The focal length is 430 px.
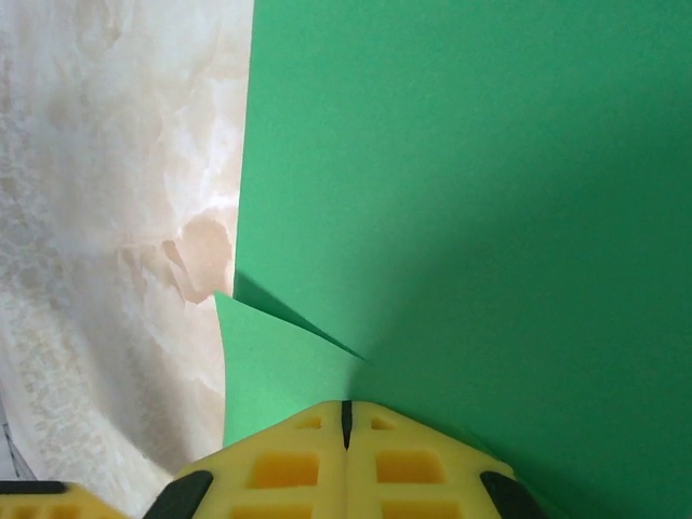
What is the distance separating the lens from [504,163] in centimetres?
6.3

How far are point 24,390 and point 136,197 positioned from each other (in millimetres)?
360

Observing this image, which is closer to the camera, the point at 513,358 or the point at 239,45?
the point at 513,358

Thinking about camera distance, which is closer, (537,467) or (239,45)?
(537,467)

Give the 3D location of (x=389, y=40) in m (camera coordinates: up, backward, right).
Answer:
(0.037, -0.071, 0.007)

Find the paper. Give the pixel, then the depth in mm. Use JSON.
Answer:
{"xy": [488, 195], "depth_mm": 65}

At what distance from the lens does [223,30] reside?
98 mm

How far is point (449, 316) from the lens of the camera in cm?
7.4

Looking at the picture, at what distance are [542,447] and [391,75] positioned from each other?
66 mm

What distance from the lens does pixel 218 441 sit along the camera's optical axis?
5.65 inches

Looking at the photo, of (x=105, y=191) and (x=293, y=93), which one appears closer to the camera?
(x=293, y=93)

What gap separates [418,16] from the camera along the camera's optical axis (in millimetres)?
66

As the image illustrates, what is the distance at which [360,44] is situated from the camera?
2.93 inches

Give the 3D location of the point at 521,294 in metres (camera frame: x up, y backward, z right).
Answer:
(-0.005, -0.065, 0.027)

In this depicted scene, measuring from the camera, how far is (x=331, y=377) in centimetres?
9.8

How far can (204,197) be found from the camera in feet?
0.39

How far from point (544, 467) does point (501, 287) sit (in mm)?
31

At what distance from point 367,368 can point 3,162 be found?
28.8cm
